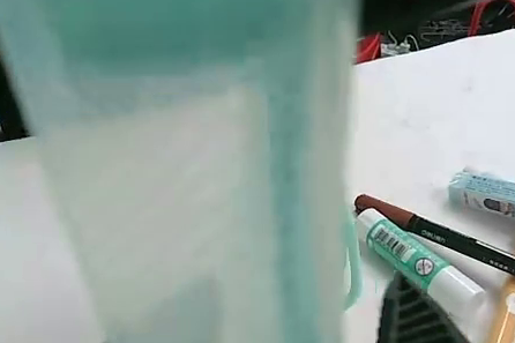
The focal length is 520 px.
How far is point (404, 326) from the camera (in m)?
0.101
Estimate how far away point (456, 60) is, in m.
0.422
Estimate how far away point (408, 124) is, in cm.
36.5
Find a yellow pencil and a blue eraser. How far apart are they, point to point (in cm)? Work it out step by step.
Yellow pencil: at (510, 308), depth ≈ 24.4 cm
Blue eraser: at (500, 198), depth ≈ 29.3 cm
Gap in the image plane ≈ 5.4 cm
Depth gap = 29.3 - 24.4 = 4.9 cm
Straight-line distance = √(gap in the image plane² + depth gap²) = √(5.4² + 4.9²) = 7.3 cm
